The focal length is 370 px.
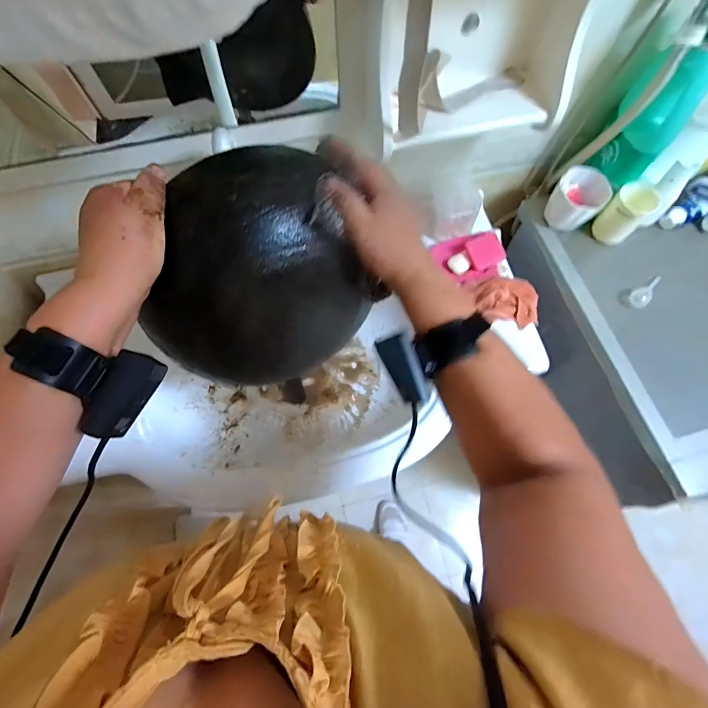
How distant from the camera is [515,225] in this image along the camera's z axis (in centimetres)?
86.7

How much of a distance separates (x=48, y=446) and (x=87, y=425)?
26 millimetres

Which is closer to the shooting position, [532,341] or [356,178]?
[356,178]

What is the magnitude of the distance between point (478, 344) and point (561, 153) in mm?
613

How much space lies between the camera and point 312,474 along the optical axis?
58.5cm

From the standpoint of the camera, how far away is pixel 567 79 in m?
0.48

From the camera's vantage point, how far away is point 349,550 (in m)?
0.24

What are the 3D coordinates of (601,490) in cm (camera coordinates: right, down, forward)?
(17.4, 9.6, 26.0)

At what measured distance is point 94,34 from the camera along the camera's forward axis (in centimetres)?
21.4

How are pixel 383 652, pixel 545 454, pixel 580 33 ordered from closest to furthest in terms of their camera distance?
pixel 383 652 → pixel 545 454 → pixel 580 33

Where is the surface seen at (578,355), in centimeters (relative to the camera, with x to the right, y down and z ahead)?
(43.1, 0.2, 71.0)

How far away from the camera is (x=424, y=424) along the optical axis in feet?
2.02

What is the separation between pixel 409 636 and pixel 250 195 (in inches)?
12.87

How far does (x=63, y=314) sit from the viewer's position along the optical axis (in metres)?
0.28

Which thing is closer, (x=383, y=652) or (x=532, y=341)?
(x=383, y=652)

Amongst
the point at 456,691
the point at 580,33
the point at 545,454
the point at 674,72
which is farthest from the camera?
the point at 674,72

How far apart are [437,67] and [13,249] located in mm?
780

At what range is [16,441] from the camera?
0.821 feet

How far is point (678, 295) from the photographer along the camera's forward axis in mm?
806

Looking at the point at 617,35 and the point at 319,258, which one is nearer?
the point at 319,258

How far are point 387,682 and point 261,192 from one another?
13.32 inches

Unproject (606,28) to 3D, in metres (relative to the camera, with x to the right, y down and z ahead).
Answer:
(0.379, -0.488, 0.557)

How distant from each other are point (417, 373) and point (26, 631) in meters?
0.30
